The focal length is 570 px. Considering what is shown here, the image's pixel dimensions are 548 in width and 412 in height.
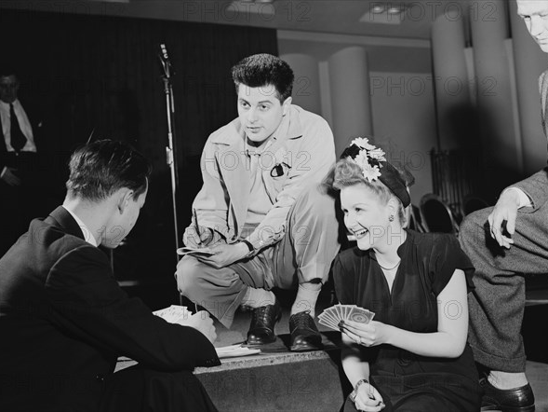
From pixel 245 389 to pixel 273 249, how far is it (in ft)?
2.08

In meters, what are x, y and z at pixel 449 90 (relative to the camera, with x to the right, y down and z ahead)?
(2.51, -1.64, 8.21)

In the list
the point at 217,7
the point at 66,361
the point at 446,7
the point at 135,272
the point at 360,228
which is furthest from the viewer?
the point at 446,7

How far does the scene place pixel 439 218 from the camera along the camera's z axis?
557cm

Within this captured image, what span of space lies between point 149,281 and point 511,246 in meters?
2.76

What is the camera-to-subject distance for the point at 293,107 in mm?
2592

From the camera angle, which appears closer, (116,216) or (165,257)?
(116,216)

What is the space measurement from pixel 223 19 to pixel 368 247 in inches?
192

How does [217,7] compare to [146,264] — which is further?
[217,7]

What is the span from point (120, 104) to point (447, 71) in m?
4.31

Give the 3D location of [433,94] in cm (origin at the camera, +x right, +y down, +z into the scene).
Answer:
(256, -179, 924)

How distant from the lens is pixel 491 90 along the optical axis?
24.5 ft

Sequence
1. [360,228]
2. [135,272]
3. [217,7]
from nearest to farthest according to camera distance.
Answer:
[360,228] < [135,272] < [217,7]

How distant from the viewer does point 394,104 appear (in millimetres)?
8928

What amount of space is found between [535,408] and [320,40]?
234 inches

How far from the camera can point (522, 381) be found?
2029 millimetres

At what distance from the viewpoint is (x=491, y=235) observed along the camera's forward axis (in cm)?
201

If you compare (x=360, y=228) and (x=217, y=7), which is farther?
(x=217, y=7)

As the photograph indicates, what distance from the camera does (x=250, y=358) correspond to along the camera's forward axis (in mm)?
2078

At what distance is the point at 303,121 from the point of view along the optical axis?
2.57 metres

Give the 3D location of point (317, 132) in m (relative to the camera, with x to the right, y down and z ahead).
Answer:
(0.19, -0.32, 2.54)

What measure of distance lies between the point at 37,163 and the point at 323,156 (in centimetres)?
338

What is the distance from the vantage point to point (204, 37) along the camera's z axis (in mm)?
6258
